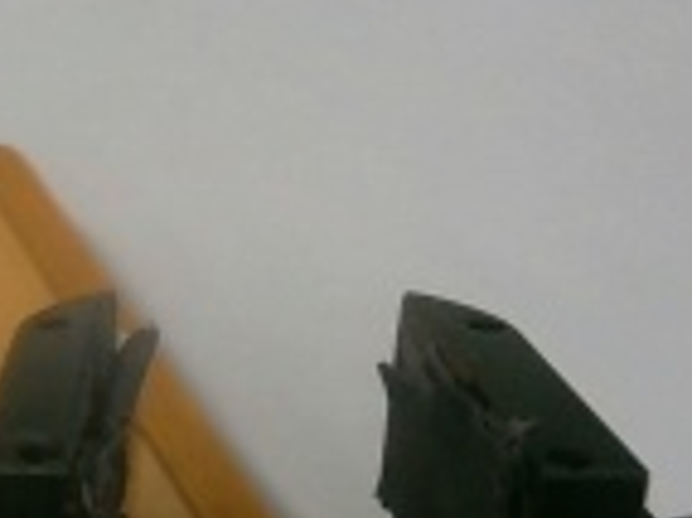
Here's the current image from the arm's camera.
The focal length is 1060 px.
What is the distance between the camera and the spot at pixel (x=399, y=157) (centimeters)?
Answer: 22.6 cm
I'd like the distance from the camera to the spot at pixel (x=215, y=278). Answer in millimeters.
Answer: 200 mm
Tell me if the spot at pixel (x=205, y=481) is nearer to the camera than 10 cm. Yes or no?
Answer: no
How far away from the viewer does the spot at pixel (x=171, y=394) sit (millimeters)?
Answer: 180 mm
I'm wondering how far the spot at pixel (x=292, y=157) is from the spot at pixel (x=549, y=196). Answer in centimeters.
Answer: 5.2 cm
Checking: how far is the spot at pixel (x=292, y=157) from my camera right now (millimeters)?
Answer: 224 mm
